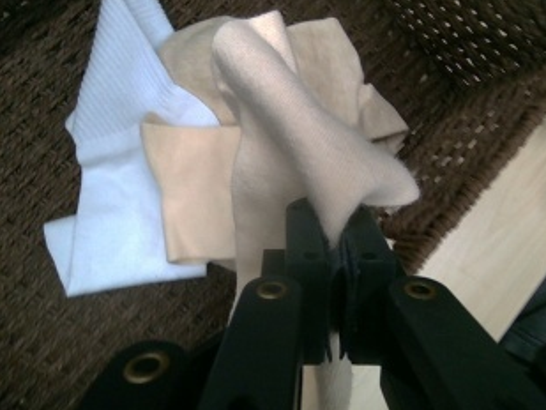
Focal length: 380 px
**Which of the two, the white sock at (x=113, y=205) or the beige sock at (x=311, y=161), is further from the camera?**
the white sock

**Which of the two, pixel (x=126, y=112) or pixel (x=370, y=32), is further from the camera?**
pixel (x=370, y=32)

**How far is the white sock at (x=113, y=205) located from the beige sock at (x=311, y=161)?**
about 17.8 cm

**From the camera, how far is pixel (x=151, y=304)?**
about 25.3 cm

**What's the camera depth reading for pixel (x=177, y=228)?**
about 22.9 cm

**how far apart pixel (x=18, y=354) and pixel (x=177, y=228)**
about 12.5 cm

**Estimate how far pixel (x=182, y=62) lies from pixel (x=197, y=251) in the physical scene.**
about 11.4 cm

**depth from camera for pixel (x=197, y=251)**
about 23.0 cm

